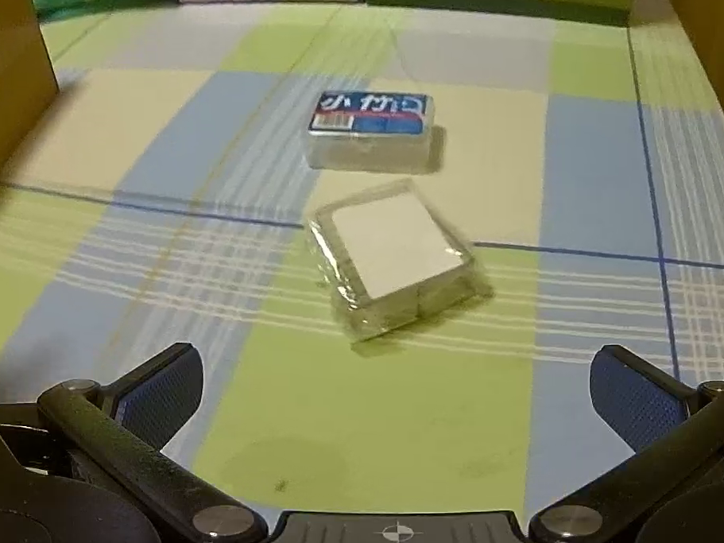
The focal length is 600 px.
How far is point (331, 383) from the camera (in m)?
0.280
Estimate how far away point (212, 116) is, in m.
0.457
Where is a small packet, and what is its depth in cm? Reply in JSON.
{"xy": [391, 261], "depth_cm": 29.9}
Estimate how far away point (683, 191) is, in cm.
37.3
